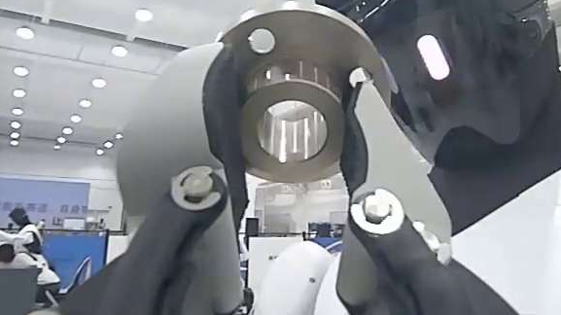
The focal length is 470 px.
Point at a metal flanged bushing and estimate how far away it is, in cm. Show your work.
Pixel: (296, 58)
Endpoints: (295, 8), (327, 176)
Span in the image = √((327 − 295)² + (176 − 8)²) = 171 px
True span ≈ 4.9 cm
Distance = focal length × true span ÷ span in the image = 470 × 4.9 ÷ 171 = 13.5 cm
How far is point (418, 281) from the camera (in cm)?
7.4
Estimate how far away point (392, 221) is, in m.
0.084
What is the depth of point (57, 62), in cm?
762.6
